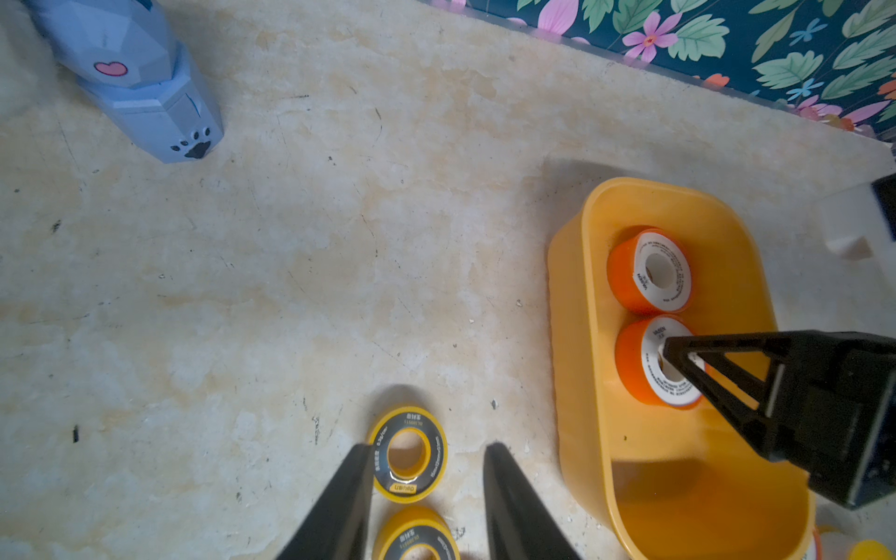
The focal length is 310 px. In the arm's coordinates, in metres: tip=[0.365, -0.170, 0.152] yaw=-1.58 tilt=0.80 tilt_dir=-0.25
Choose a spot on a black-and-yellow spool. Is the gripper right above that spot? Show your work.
Black-and-yellow spool: at (407, 453)
Spot straight below the gripper: (391, 419)
Error right in the picture ≈ 0.013 m
Error up in the picture ≈ -0.022 m
Picture right, in the arm's axes = (cos(yaw), sin(yaw)) = (cos(-1.58), sin(-1.58)) = (-0.009, -1.000)
Picture up, in the arm's axes = (-sin(yaw), cos(yaw)) = (1.000, -0.009)
Move = error right * picture right + error up * picture up = 0.013 * (-0.009, -1.000) + (-0.022) * (1.000, -0.009) = (-0.022, -0.013) m
Goal = tip + move = (0.365, -0.170) + (-0.022, -0.013) = (0.343, -0.183) m
Distance to move = sqrt((-0.022)^2 + (-0.013)^2) = 0.026 m
Lined up (within 0.02 m)? 0.026 >= 0.02, so no
